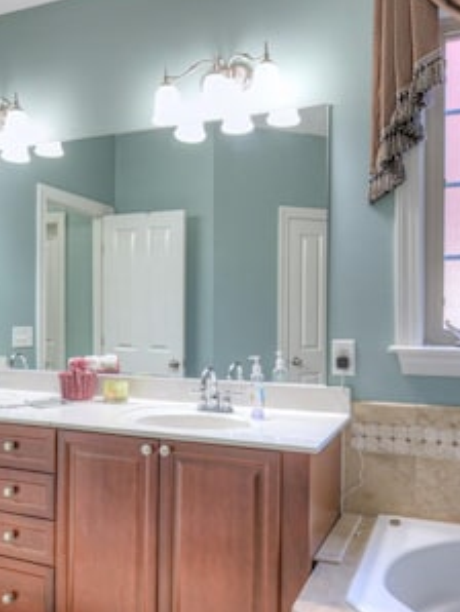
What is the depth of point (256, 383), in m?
2.19
